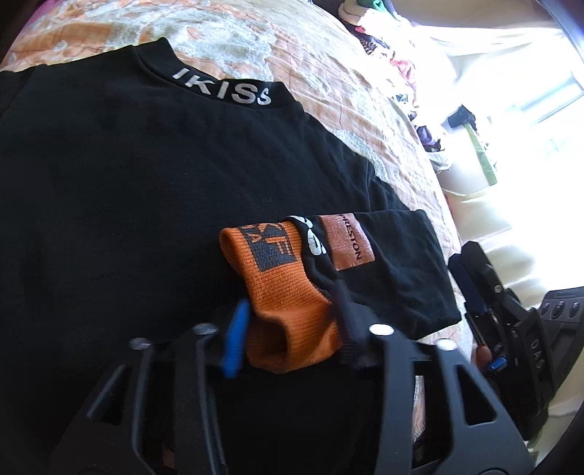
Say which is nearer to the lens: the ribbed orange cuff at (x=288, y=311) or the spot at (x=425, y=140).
The ribbed orange cuff at (x=288, y=311)

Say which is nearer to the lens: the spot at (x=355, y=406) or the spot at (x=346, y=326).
The spot at (x=346, y=326)

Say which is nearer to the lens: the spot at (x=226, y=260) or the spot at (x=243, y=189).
The spot at (x=226, y=260)

